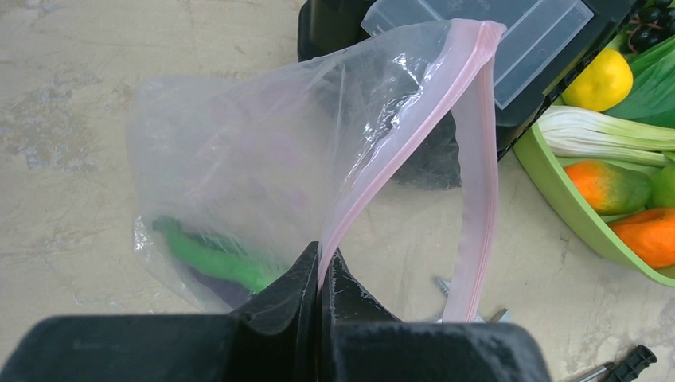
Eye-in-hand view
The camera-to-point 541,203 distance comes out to 17.0 inches.
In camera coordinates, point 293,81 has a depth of 13.0 inches.
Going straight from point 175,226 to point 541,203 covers 17.1 inches.
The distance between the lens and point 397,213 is 16.1 inches.
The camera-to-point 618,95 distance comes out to 15.7 inches.
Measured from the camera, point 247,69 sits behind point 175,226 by 2.1 inches.
